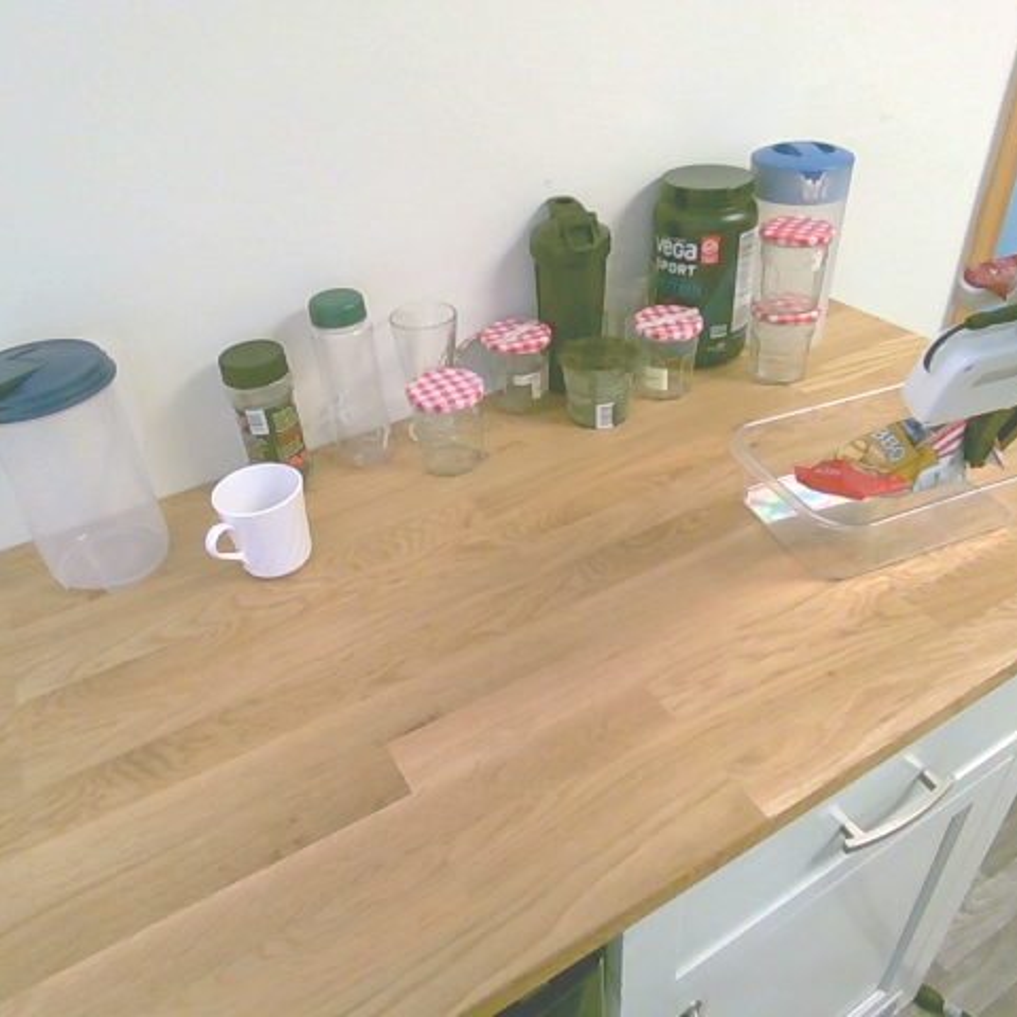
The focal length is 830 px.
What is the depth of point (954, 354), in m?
0.57
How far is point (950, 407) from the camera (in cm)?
60.1
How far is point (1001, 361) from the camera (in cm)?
56.8
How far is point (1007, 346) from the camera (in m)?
0.56
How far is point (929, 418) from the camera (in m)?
0.61
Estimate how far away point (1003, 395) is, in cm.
60.4
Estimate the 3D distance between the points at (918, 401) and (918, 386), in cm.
1.1
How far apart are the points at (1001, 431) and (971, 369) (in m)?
0.13
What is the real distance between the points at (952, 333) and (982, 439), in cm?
16.8
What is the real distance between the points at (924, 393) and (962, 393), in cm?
2.4
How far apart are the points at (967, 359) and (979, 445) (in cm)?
16.0
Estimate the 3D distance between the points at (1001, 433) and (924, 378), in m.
0.12
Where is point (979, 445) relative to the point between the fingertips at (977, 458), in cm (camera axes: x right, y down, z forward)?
-1.2, -0.9, -2.5
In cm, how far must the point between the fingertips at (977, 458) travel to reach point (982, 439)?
3.8
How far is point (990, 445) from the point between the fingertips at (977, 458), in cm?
4.0
